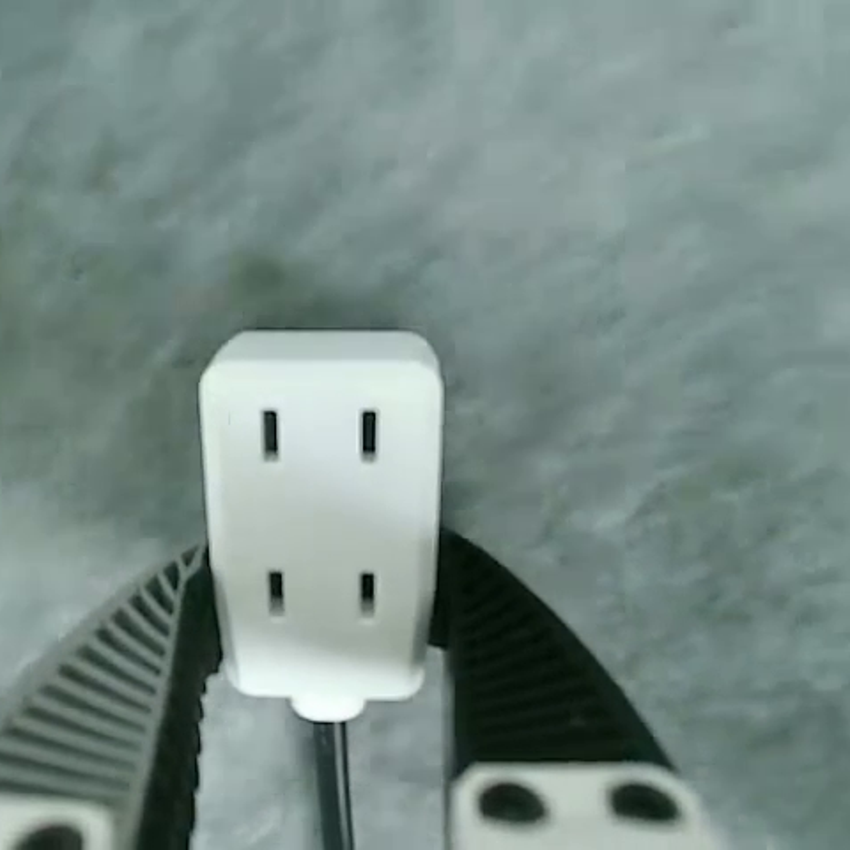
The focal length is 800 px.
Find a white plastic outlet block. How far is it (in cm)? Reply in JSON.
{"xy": [319, 420], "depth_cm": 10.5}
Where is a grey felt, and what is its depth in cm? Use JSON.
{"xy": [631, 208], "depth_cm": 11.1}
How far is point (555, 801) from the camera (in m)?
0.07
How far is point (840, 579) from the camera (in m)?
0.14
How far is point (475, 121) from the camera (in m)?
0.11
